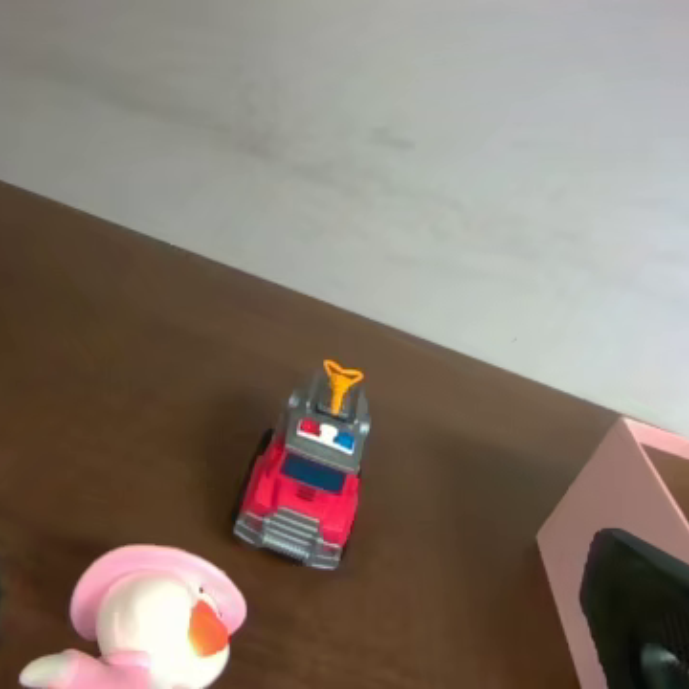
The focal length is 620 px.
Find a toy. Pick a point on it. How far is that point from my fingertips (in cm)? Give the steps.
Where the fingertips would meet: at (288, 565), depth: about 9.5 cm
Toy: at (295, 513), depth: about 30.8 cm
Forward = object depth - fingertip depth = 30.8 - 9.5 = 21.3 cm
Right of the fingertips: about 0.2 cm
Down from the fingertips: about 4.9 cm
Distance = sqrt(forward^2 + right^2 + down^2) = sqrt(21.3^2 + 0.2^2 + 4.9^2) = 21.9 cm
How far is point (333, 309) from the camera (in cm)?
63.0
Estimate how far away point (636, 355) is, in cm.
60.1
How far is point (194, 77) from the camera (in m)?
0.573
